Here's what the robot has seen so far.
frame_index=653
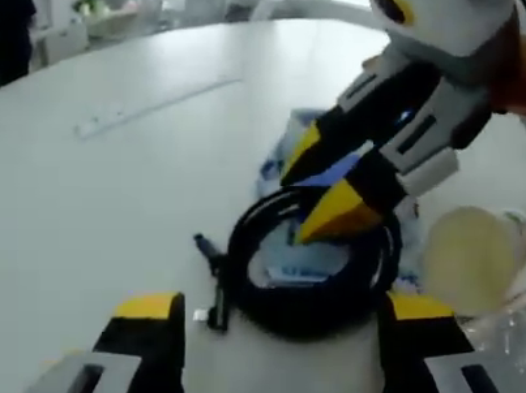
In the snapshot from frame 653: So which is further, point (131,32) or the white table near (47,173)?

Farther: point (131,32)

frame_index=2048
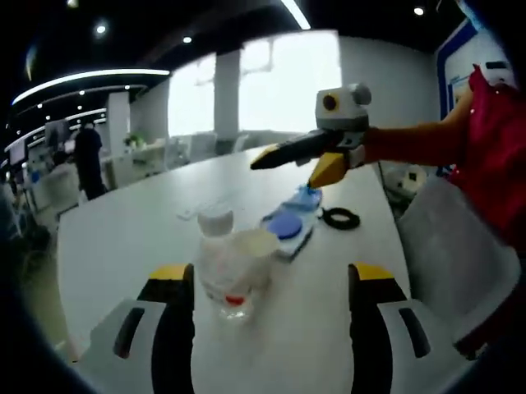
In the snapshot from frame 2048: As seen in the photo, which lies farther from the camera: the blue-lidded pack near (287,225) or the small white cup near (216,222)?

The blue-lidded pack, it's more distant.

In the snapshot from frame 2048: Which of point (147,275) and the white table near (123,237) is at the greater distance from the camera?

The white table near (123,237) is the more distant one.

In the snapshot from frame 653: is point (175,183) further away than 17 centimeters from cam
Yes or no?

Yes.

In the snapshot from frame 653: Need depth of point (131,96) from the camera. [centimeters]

The camera is 37.1 centimeters from point (131,96).

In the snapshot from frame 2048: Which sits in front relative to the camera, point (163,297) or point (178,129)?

Closer: point (163,297)

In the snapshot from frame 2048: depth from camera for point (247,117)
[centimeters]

Somewhere near 291.9 centimeters.

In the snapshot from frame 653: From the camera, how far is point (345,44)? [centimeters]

Roughly 82.0 centimeters from the viewpoint.

